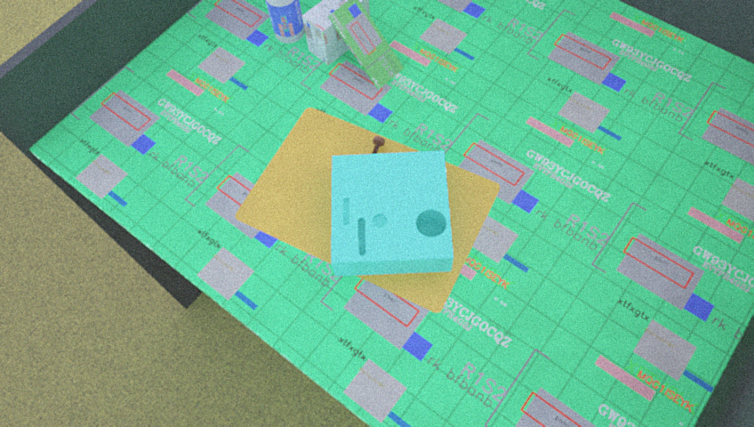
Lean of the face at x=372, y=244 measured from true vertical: 90 deg
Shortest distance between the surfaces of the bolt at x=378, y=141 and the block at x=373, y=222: 0.8cm
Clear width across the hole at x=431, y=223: 4.3cm
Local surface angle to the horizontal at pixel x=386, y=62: 40 deg
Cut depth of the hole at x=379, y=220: 0.7cm
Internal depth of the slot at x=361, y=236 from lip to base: 1.5cm
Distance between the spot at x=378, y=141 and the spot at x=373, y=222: 15.7cm
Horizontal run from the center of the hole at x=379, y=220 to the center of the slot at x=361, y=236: 3.4cm
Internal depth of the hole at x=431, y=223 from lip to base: 4.4cm
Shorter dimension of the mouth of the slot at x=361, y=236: 1.0cm
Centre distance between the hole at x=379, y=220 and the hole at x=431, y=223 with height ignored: 7.1cm
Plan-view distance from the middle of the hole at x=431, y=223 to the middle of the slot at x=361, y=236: 9.8cm
